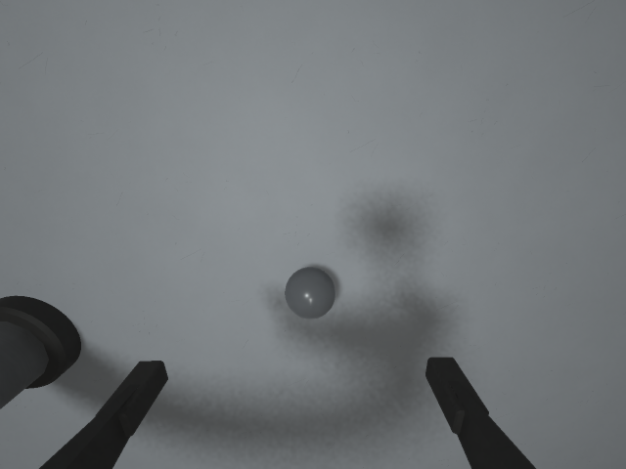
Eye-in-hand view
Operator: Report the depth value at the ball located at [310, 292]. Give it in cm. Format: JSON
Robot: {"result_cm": 19.2}
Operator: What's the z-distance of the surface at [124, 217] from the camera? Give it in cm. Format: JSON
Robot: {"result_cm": 21.1}
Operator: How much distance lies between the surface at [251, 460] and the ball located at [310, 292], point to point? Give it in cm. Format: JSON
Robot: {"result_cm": 26.2}
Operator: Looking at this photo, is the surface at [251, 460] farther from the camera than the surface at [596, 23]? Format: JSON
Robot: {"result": true}
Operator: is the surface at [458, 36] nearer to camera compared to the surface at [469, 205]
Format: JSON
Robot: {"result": true}
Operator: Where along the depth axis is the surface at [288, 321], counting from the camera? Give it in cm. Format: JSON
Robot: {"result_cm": 24.6}
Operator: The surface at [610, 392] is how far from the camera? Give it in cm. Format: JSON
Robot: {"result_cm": 28.4}
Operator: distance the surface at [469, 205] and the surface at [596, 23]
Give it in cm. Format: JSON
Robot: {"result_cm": 14.7}
